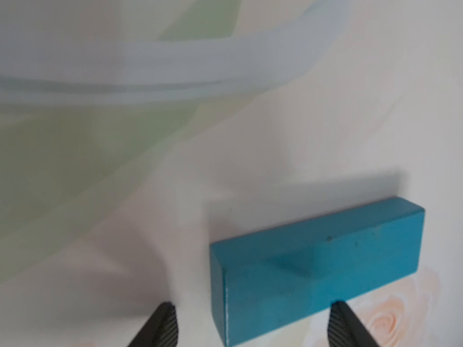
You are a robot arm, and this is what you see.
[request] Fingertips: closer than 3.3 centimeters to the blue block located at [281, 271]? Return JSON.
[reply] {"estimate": true}
